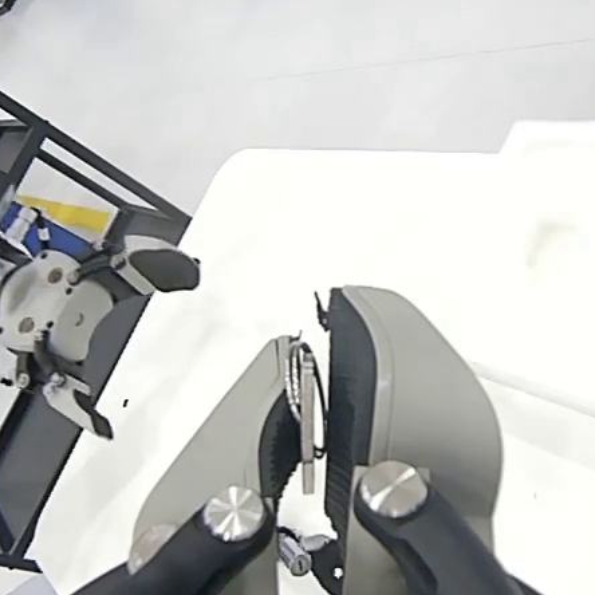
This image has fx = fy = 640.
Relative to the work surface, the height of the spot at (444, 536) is 345 mm.
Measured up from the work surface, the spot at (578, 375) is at 33 mm.
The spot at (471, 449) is 328 mm above the work surface.
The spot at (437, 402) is 334 mm above the work surface.
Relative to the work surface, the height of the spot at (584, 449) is 0 mm.
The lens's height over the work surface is 421 mm.
